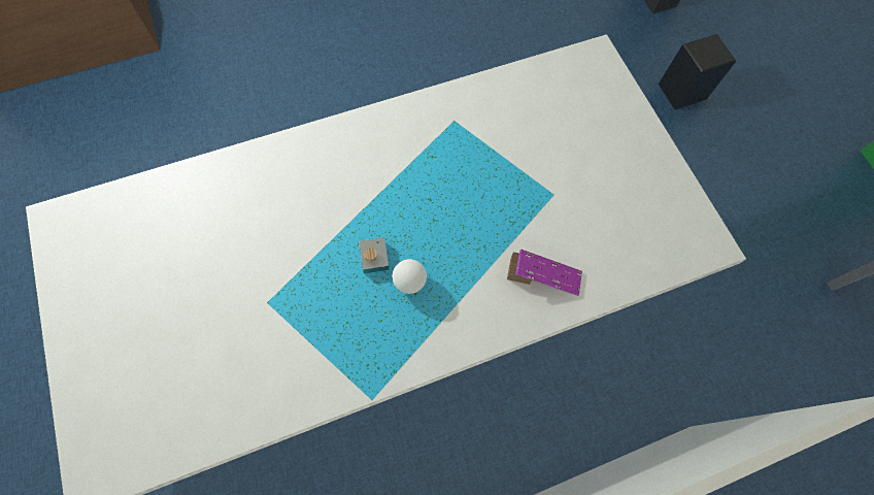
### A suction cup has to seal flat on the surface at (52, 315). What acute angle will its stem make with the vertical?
0 deg.

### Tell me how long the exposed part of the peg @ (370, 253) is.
0.014 m.

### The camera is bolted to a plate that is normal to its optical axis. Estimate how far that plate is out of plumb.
68 deg.

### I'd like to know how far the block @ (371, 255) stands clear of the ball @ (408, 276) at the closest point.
0.016 m.

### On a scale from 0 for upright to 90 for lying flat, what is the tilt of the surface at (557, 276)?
72 deg.

